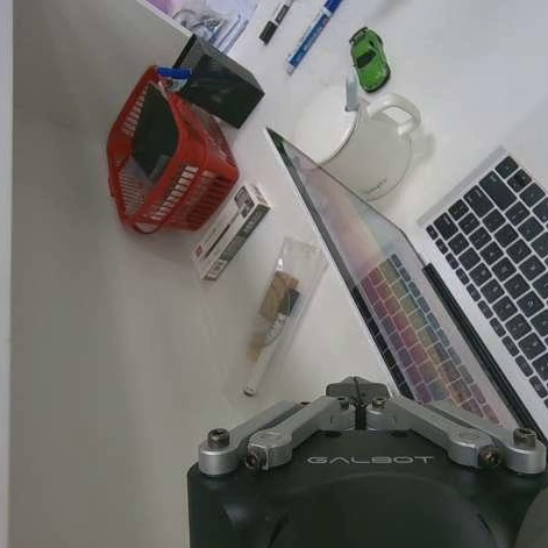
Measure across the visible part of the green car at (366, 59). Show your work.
Real span ~ 3.8 cm
Endpoints: (354, 63), (385, 54)
Span in the image = sqrt((385 - 354)**2 + (63 - 54)**2) = 32 px
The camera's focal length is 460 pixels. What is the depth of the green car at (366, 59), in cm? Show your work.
Depth = focal length * real span / span in the image = 460 * 3.8 / 32 = 54.6 cm
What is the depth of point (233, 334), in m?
0.626
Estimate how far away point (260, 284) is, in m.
0.613
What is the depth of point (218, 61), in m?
0.645
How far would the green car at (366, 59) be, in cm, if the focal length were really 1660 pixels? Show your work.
Depth = focal length * real span / span in the image = 1660 * 3.8 / 32 = 197.1 cm
